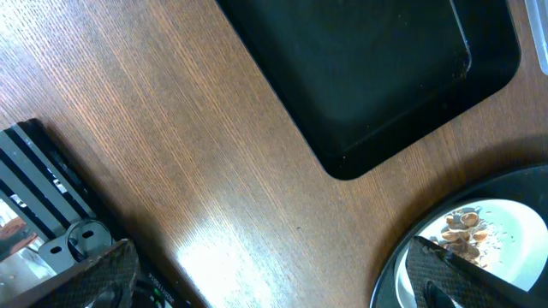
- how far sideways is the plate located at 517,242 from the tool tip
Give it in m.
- Right by 0.295 m.
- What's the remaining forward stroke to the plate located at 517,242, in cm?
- About 18.5 cm.
